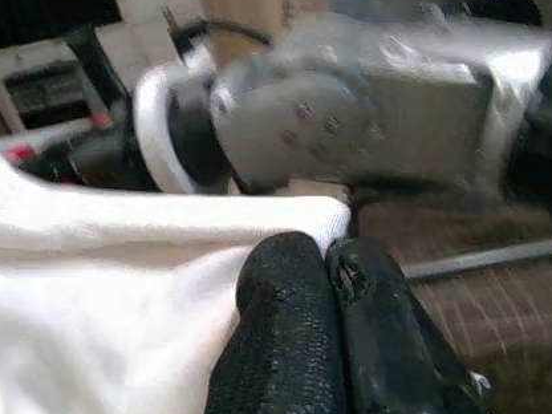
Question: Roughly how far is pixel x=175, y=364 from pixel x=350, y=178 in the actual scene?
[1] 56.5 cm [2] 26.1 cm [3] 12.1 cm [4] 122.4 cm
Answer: [3]

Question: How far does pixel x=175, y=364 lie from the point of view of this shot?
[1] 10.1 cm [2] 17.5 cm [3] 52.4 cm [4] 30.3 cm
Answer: [1]

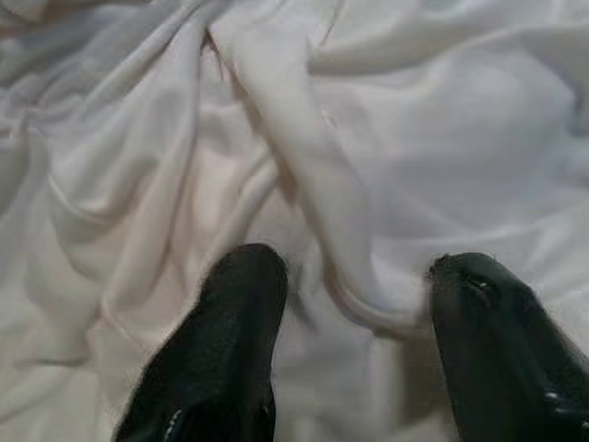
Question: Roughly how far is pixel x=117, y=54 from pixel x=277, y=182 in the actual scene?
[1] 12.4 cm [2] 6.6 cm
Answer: [2]

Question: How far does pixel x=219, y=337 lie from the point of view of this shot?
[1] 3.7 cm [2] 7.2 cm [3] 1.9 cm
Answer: [2]

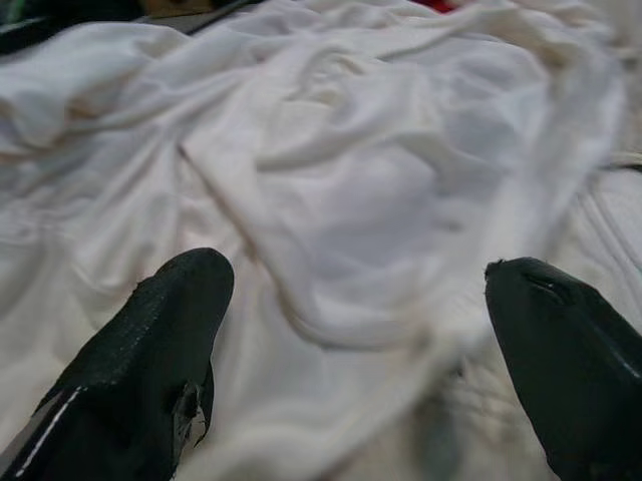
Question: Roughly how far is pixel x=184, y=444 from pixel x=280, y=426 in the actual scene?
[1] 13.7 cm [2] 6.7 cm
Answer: [2]

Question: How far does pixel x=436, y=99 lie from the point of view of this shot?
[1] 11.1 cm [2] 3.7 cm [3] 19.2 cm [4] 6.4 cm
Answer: [3]

